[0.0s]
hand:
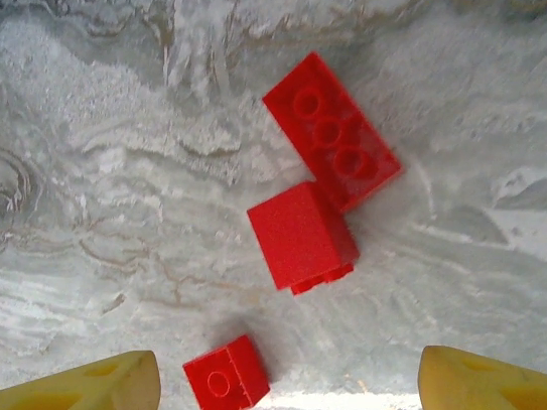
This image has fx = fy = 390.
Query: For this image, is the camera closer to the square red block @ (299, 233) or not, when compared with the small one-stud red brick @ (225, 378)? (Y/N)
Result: Y
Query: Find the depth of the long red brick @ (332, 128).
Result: Approx. 17.1 cm
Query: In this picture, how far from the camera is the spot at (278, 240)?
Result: Approx. 16.8 cm
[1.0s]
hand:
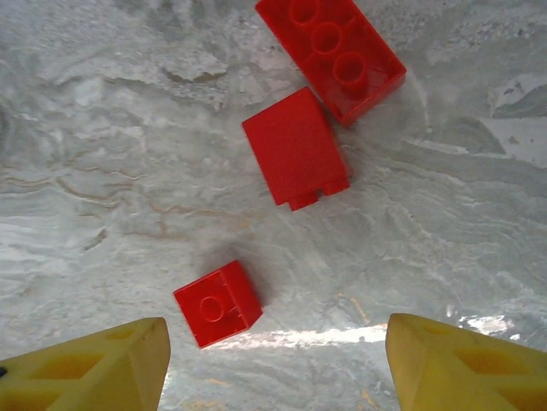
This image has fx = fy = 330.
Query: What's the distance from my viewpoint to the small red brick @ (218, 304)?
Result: Approx. 16.3 cm
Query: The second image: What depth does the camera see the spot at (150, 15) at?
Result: Approx. 18.5 cm
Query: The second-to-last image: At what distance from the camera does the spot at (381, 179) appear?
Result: Approx. 15.8 cm
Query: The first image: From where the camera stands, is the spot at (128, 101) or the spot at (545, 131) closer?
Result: The spot at (545, 131)
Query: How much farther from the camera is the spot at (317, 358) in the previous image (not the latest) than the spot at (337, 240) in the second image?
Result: 3.0 cm
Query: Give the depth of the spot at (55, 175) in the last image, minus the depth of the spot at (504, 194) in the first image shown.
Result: 6.0 cm
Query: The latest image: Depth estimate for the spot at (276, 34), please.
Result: Approx. 14.0 cm
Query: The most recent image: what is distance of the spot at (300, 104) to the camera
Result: Approx. 13.2 cm
